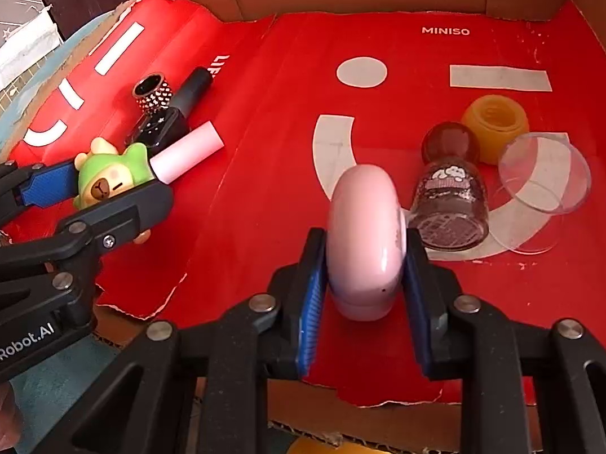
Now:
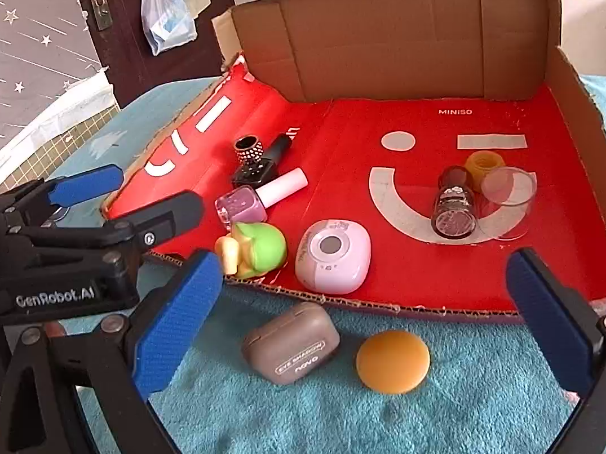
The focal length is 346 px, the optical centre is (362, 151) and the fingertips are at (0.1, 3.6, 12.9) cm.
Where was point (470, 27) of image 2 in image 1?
out of view
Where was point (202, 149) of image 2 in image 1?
[101, 99]
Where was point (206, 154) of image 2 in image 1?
[105, 105]
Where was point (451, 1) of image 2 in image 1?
out of view
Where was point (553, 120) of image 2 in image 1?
[590, 55]
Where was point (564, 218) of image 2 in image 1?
out of view
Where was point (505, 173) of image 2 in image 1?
[527, 140]
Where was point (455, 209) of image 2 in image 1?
[453, 212]
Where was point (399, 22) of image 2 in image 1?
out of view
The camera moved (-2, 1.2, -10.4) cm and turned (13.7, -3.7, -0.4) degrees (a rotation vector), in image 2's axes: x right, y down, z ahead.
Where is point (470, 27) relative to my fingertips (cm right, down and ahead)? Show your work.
Same point in image 1: out of view, so can't triangulate
Estimated depth ~ 31.8 cm
Right of the camera ~ 10.8 cm
Down from the camera ~ -12.4 cm
From the fingertips = (right, down, depth) - fingertips = (10.8, -12.4, 31.8) - (0.1, 3.6, 12.9) = (10.7, -16.0, 18.9) cm
Between the fingers? no
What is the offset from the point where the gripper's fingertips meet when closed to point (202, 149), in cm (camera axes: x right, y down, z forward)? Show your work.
Same point in image 1: (101, 99)
Lens distortion: too large to triangulate
Estimated depth ~ 32.3 cm
Right of the camera ~ -16.1 cm
Down from the camera ~ -0.2 cm
From the fingertips = (right, down, depth) - fingertips = (-16.1, -0.2, 32.3) - (0.1, 3.6, 12.9) = (-16.2, -3.8, 19.4) cm
Between the fingers? no
